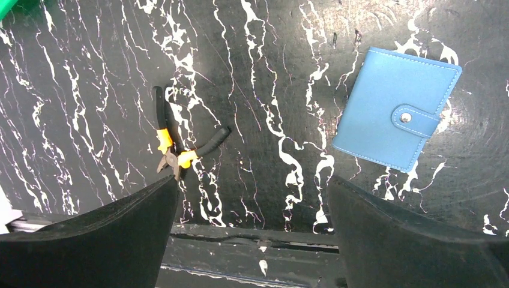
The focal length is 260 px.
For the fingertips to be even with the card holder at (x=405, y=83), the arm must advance 10.9 centimetres.
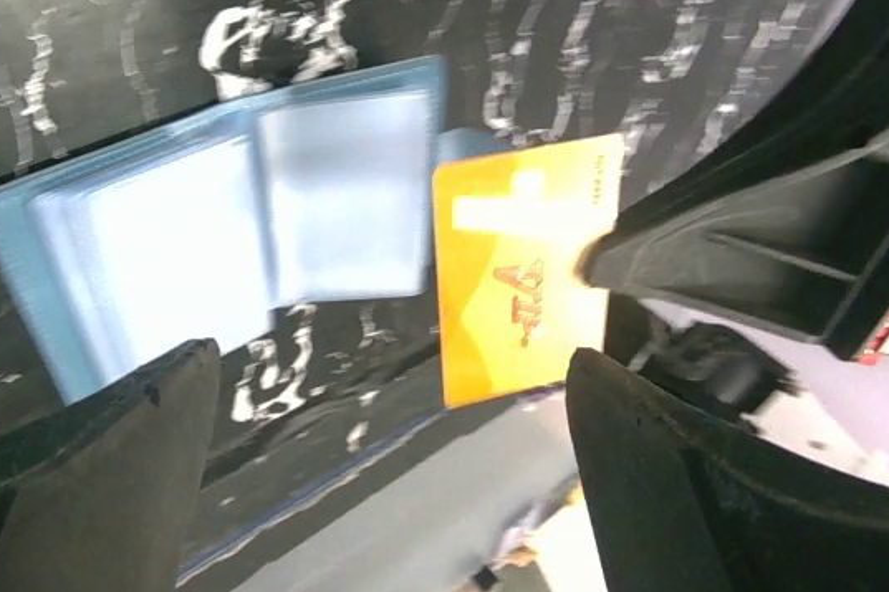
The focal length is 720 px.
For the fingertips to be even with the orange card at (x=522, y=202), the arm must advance 5.1 centimetres.
